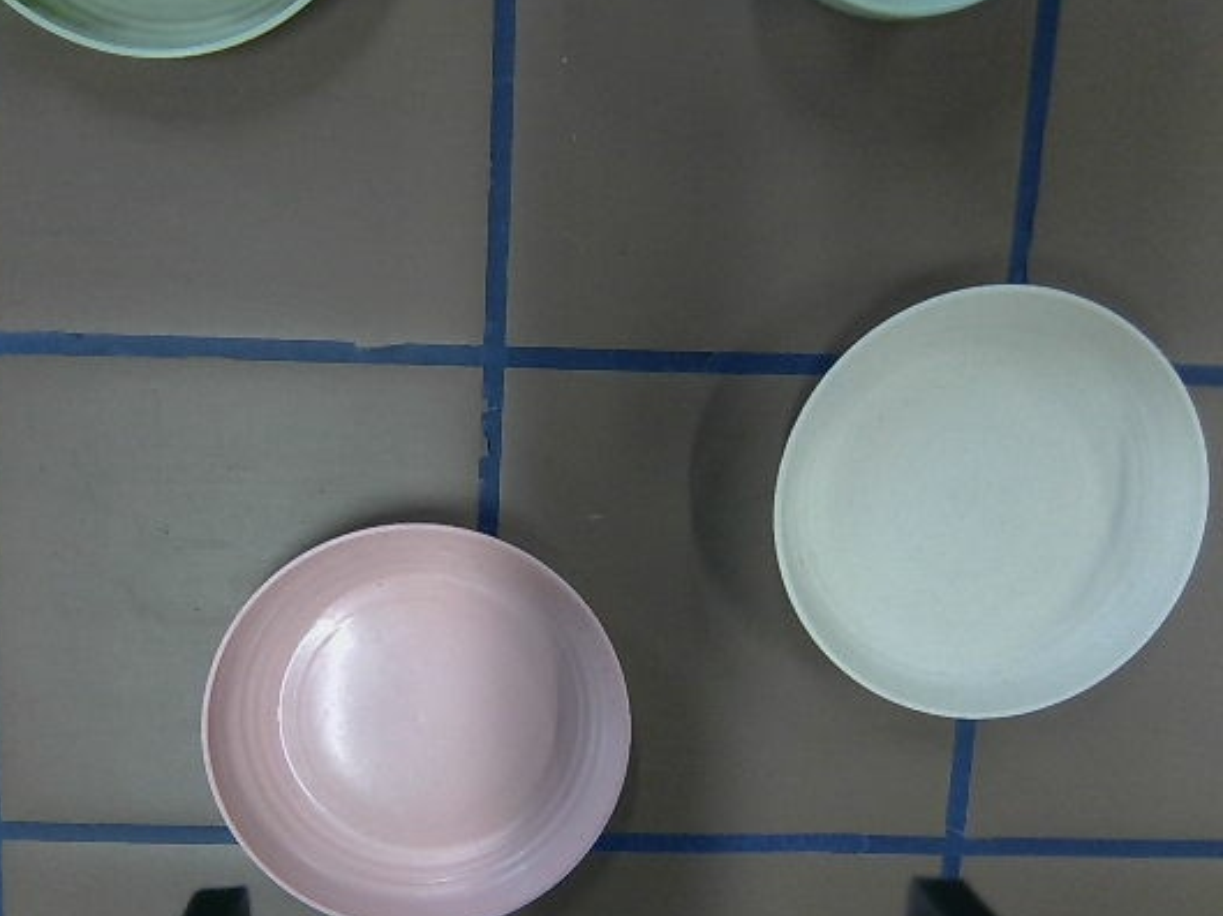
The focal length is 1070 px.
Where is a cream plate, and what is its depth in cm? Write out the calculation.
Location: (995, 477)
Endpoints: (991, 287), (991, 715)
Apparent size = 715 - 287 = 428 px
Real size ~ 20.2 cm
Distance = focal length * real size / apparent size = 1070 * 20.2 / 428 = 50.5 cm
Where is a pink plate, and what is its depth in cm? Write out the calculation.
Location: (419, 727)
Endpoints: (204, 728), (627, 728)
Apparent size = 627 - 204 = 423 px
Real size ~ 20.1 cm
Distance = focal length * real size / apparent size = 1070 * 20.1 / 423 = 50.8 cm
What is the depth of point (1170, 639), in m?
0.53
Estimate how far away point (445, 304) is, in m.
0.50
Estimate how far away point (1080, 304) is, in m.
0.47
